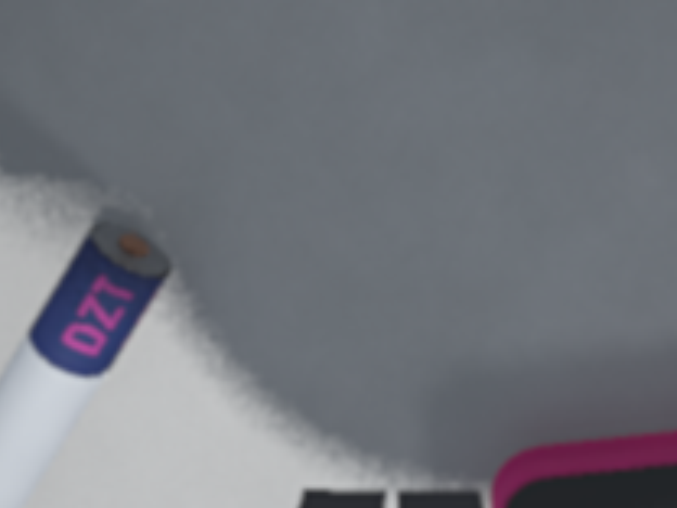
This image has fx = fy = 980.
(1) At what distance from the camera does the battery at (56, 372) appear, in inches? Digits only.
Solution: 6.3
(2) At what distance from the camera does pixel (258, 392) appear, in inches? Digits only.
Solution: 6.7
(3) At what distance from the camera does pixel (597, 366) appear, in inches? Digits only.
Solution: 6.3
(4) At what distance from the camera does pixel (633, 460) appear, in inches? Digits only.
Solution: 6.2
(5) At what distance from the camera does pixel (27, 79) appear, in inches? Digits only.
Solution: 6.3
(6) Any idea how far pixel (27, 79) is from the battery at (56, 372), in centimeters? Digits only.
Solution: 4.7
